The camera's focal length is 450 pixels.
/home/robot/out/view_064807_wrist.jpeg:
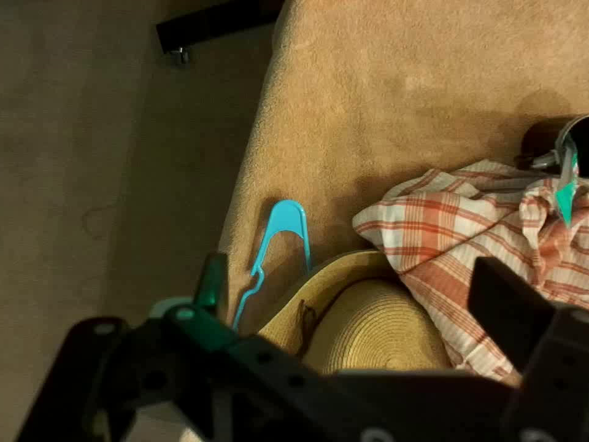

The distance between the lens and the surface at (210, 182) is 1.28 m.
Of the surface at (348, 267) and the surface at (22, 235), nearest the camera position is the surface at (348, 267).
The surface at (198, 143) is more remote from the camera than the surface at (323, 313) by 0.68 m.
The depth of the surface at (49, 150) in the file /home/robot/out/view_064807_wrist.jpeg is 1.23 m.
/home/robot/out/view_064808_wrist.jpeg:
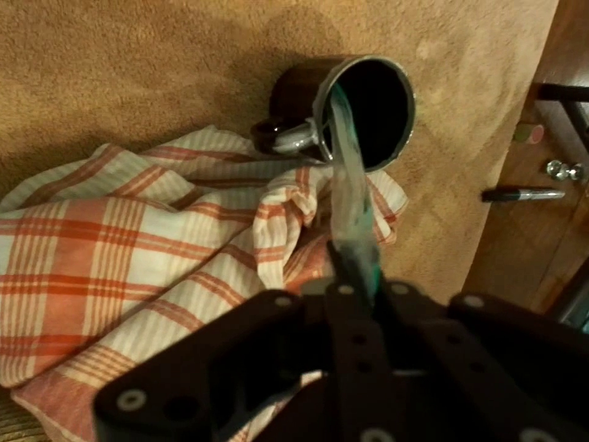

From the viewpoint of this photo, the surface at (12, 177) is 0.27 m away.
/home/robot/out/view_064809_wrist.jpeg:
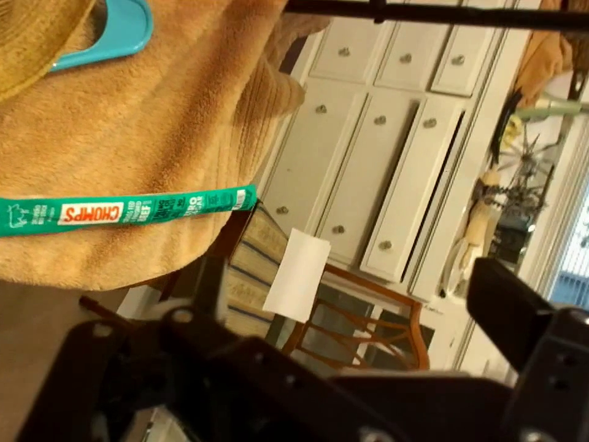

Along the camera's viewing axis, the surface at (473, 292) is 0.16 m out.
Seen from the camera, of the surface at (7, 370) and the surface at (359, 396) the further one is the surface at (7, 370).
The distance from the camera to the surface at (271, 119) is 0.50 m.
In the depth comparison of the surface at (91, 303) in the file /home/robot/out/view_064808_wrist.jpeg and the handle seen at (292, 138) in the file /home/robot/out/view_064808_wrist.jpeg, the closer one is the surface at (91, 303) in the file /home/robot/out/view_064808_wrist.jpeg.
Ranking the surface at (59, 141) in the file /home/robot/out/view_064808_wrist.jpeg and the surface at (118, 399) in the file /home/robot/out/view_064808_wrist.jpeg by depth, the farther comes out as the surface at (59, 141) in the file /home/robot/out/view_064808_wrist.jpeg.
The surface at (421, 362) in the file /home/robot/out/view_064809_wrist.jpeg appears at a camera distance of 1.44 m.
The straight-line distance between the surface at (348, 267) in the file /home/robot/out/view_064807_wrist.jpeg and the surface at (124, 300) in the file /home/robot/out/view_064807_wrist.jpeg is 0.98 m.
